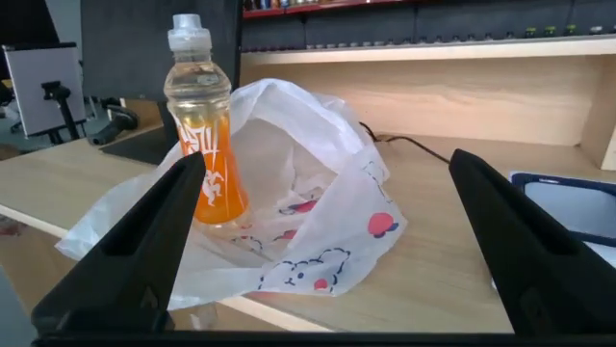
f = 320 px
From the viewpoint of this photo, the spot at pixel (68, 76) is 102 centimetres away.
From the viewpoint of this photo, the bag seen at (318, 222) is 31 centimetres away.
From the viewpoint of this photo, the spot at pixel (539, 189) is 29 centimetres away.
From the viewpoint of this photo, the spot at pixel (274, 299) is 29 centimetres away.
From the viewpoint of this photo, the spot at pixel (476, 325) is 25 centimetres away.
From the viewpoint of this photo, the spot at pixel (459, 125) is 62 centimetres away.
